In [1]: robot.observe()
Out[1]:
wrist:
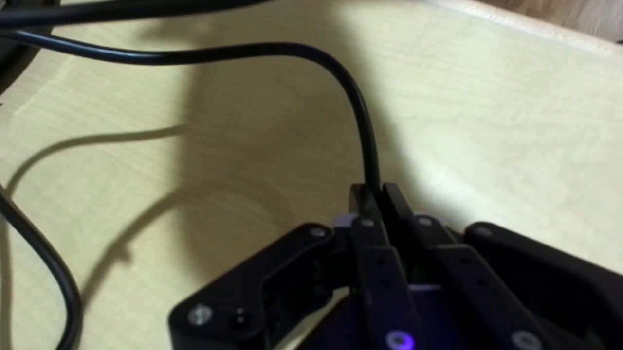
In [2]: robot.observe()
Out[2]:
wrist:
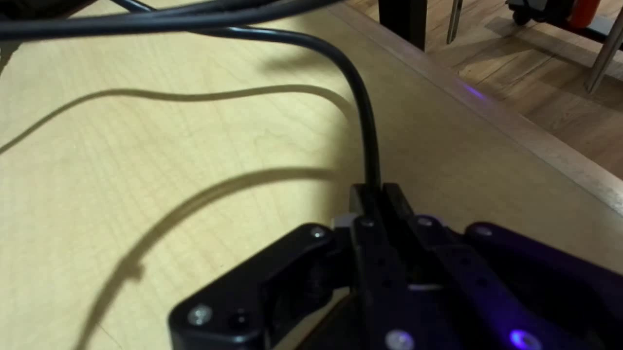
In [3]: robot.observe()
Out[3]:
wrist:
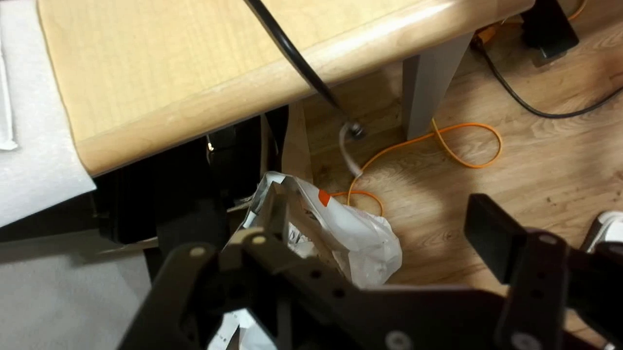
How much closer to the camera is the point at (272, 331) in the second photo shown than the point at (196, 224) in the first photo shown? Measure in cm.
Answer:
14
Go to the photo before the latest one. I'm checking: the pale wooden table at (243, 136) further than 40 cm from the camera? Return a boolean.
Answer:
False
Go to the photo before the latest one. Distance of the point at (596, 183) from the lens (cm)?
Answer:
17
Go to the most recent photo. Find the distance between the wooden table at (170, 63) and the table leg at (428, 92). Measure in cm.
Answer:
36
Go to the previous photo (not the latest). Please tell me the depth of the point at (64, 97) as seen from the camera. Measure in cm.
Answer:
30
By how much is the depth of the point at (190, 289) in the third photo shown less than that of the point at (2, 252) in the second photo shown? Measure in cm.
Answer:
13
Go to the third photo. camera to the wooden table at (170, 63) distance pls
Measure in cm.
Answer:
29
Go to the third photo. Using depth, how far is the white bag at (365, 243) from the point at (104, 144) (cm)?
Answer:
61
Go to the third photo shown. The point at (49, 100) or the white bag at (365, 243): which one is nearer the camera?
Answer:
point at (49, 100)
